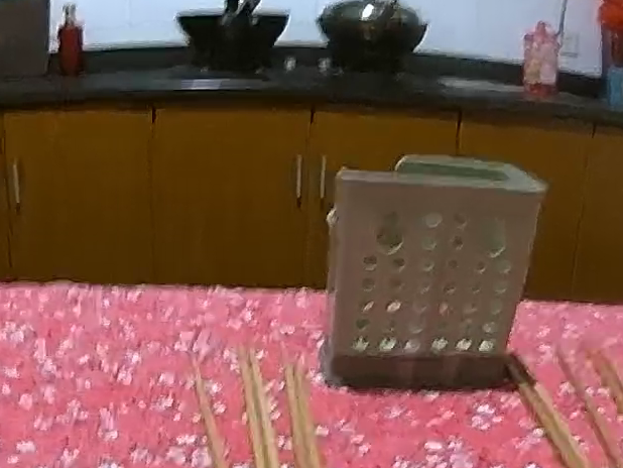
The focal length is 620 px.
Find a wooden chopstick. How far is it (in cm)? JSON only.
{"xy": [216, 446], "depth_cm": 35.2}
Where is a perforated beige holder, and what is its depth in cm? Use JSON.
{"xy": [433, 236], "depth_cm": 36.6}
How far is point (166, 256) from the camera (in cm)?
158.6
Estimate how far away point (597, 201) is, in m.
1.52
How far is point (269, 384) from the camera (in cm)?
41.8
